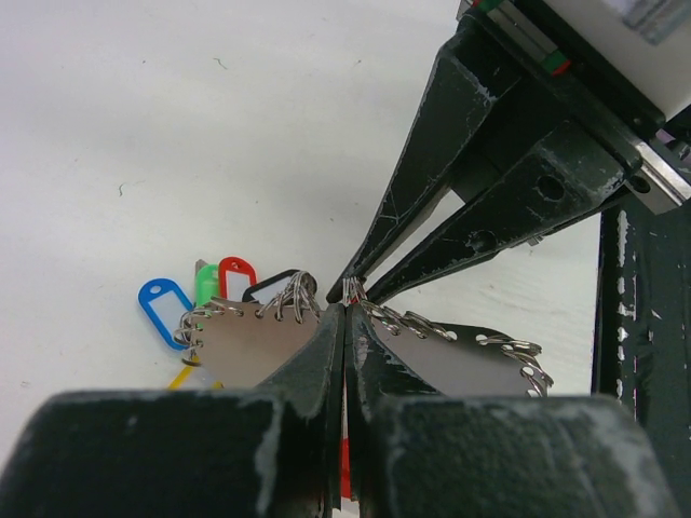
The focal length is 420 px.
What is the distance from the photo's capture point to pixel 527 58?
10.7cm

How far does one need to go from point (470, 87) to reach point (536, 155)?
0.03 metres

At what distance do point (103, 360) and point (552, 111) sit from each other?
231 millimetres

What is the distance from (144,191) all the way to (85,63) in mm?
141

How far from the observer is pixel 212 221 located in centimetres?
26.4

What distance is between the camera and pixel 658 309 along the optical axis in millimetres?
258

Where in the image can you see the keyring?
[459,363]

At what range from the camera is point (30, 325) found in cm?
22.4

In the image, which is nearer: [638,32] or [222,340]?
[638,32]

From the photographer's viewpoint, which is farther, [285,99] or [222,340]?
[285,99]

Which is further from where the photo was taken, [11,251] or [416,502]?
[11,251]

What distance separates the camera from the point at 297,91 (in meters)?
0.33

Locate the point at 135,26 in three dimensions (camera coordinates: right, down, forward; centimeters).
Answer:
(-18.1, -19.4, 34.9)

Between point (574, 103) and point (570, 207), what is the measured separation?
0.03m

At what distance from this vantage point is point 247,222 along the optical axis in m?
0.27

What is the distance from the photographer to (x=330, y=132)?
30.8cm

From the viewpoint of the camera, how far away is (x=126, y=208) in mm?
263

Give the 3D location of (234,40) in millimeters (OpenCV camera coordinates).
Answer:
(-98, -182, 350)
